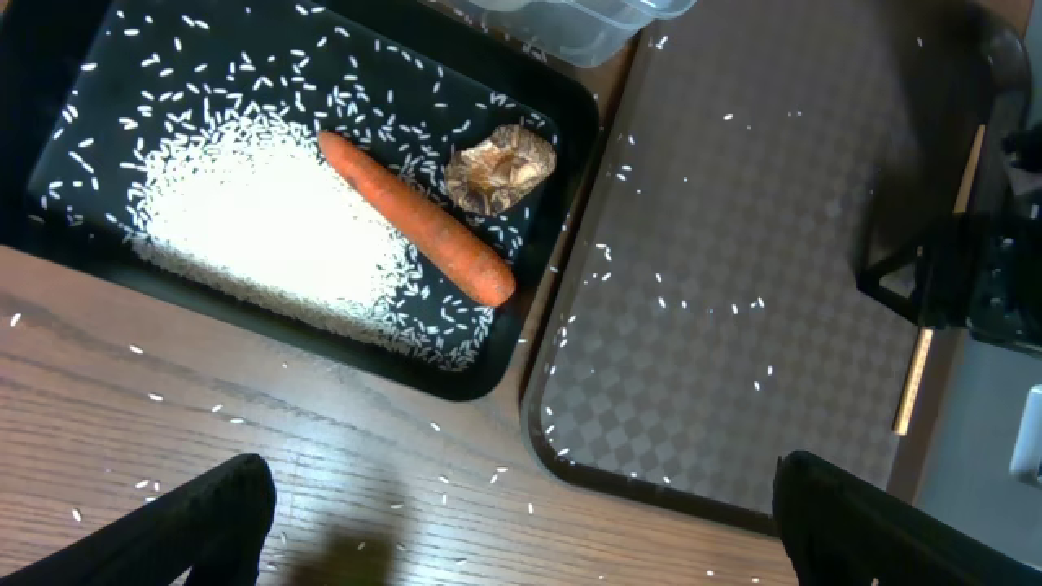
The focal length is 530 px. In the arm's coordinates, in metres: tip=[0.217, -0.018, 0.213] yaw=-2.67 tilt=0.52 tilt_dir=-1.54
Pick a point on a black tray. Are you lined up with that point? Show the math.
Black tray: at (49, 43)
Going straight down, the gripper lands at: (433, 353)
Gap right in the image ≈ -0.187 m
Gap up in the image ≈ 0.155 m
Image right, in the arm's axes = (cos(yaw), sin(yaw)) = (cos(-2.67), sin(-2.67)) = (-0.891, -0.454)
Image up, in the arm's axes = (-sin(yaw), cos(yaw)) = (0.454, -0.891)
Move = gap right * image right + gap up * image up = -0.187 * (-0.891, -0.454) + 0.155 * (0.454, -0.891) = (0.237, -0.053) m
New position = tip + move = (0.217, -0.018) + (0.237, -0.053) = (0.454, -0.071) m
Length of the move = sqrt(0.237^2 + (-0.053)^2) = 0.243 m
Lined up (within 0.02 m)? 0.243 >= 0.02, so no
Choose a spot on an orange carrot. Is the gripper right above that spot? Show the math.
Orange carrot: at (461, 254)
Going straight down, the gripper lands at: (433, 353)
Gap right in the image ≈ 0.012 m
Gap up in the image ≈ 0.057 m
Image right, in the arm's axes = (cos(yaw), sin(yaw)) = (cos(-2.67), sin(-2.67)) = (-0.891, -0.454)
Image up, in the arm's axes = (-sin(yaw), cos(yaw)) = (0.454, -0.891)
Move = gap right * image right + gap up * image up = 0.012 * (-0.891, -0.454) + 0.057 * (0.454, -0.891) = (0.015, -0.056) m
New position = tip + move = (0.217, -0.018) + (0.015, -0.056) = (0.232, -0.074) m
Length of the move = sqrt(0.015^2 + (-0.056)^2) = 0.058 m
Lined up (within 0.02 m)? 0.058 >= 0.02, so no
